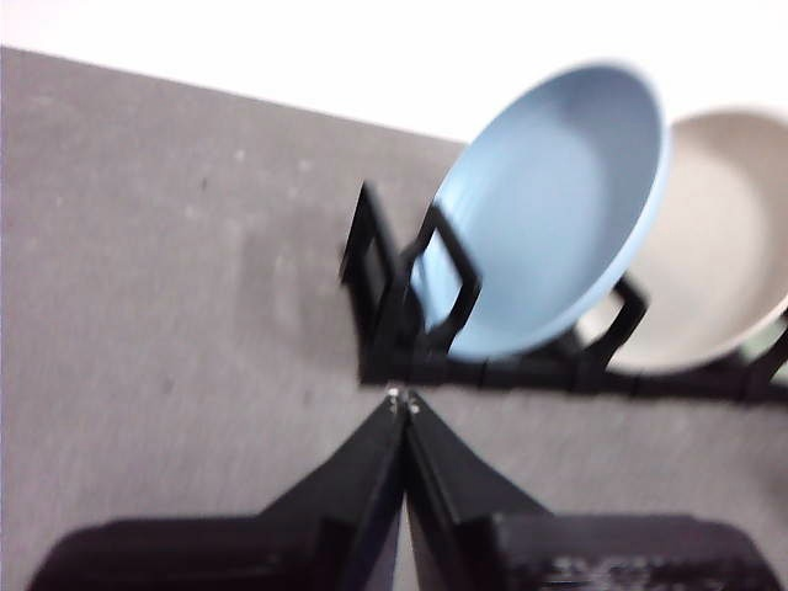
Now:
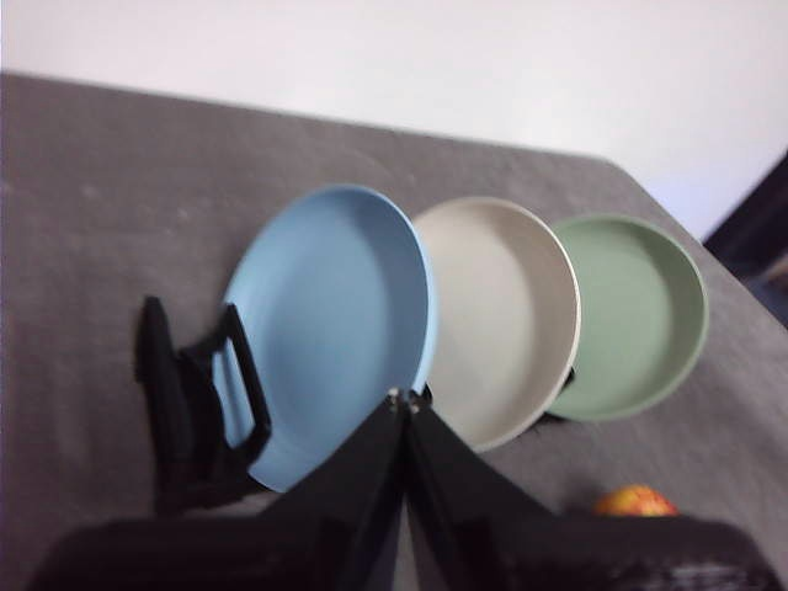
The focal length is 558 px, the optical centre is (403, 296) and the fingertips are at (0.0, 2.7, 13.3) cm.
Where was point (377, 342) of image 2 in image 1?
[585, 243]
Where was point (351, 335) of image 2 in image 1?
[554, 236]
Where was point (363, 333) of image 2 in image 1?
[569, 233]
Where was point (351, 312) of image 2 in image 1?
[558, 207]
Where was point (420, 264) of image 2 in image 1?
[657, 141]
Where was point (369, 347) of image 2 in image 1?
[575, 249]
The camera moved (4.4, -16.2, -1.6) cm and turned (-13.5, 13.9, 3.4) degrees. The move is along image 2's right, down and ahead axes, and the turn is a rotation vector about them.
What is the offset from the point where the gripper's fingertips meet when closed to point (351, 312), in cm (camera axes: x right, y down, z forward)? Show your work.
Same point in image 1: (558, 207)
Lens distortion: small
With the camera's turn undone = (558, 207) rotated by (13.5, -13.9, -3.4) degrees = (414, 64)
Shift in y = 64 - 312 = -248 px
Pixels from centre = 64 - 296 = -232 px
Depth = (focal length × move down - pixels from centre × move ahead) / shift = (558 × (-16.2) - (-232) × (-1.6)) / (-248) = (-9039.6 - 371.2) / (-248) = -9410.8 / (-248) = 37.9 cm
Right of the camera = (x - centre x) × depth / focal length = (351 - 403) × 37.9 / 558 = -3.5 cm
Down from the camera = (y - centre y) × depth / focal length = (312 - 296) × 37.9 / 558 = 1.1 cm
From the fingertips = (right, down, depth) - fingertips = (-3.5, 1.1, 37.9) - (0.0, 2.7, 13.3) = (-3.5, -1.6, 24.6) cm
Would the fingertips close on that exact spot? no
